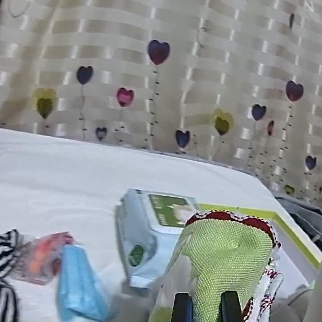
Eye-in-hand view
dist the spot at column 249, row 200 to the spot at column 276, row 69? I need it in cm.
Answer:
42.4 centimetres
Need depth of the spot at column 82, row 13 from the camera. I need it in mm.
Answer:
668 millimetres
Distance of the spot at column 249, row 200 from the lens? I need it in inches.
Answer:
23.1 inches
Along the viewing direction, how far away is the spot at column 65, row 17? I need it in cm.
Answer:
66.5 centimetres
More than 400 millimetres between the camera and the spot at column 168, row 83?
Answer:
yes
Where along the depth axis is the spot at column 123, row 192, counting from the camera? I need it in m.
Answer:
0.496 metres
